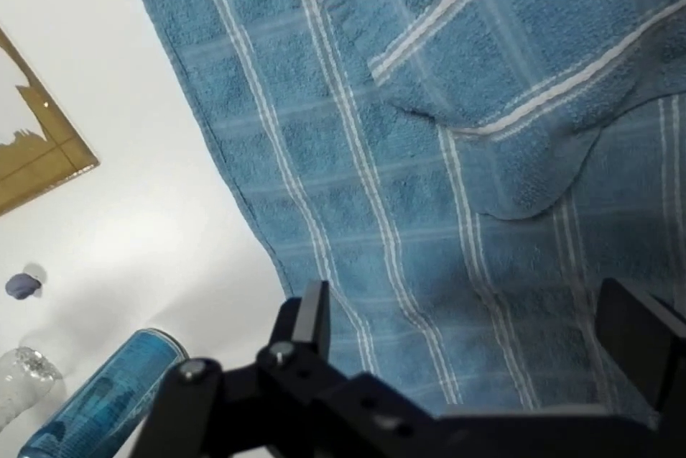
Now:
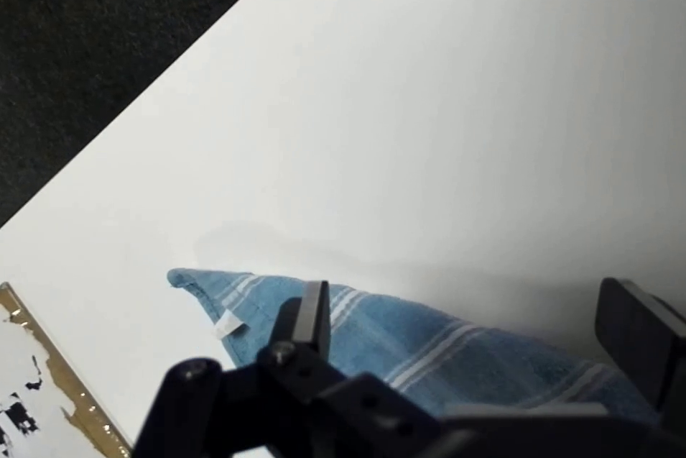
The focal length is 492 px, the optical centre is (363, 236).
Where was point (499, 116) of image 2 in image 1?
out of view
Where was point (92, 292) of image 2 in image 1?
out of view
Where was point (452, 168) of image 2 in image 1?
out of view
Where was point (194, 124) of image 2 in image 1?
out of view
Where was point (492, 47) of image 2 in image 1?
out of view
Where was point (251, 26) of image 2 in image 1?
out of view
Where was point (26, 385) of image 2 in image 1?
out of view
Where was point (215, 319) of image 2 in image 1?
out of view
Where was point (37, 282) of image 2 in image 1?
out of view
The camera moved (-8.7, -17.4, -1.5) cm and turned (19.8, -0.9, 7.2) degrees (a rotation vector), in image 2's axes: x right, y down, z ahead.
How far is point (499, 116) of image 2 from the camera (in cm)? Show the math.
Match in image 1: out of view, so can't triangulate
Depth ~ 25.5 cm
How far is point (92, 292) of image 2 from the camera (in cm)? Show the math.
Match in image 1: out of view, so can't triangulate
Depth ~ 37.3 cm
